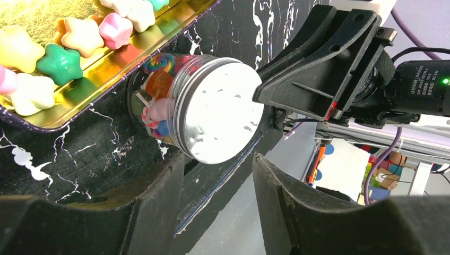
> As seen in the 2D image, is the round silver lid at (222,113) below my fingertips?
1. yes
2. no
2.
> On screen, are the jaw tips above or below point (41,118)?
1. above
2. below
2.
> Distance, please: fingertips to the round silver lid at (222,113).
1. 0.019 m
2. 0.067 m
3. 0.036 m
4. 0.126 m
3.
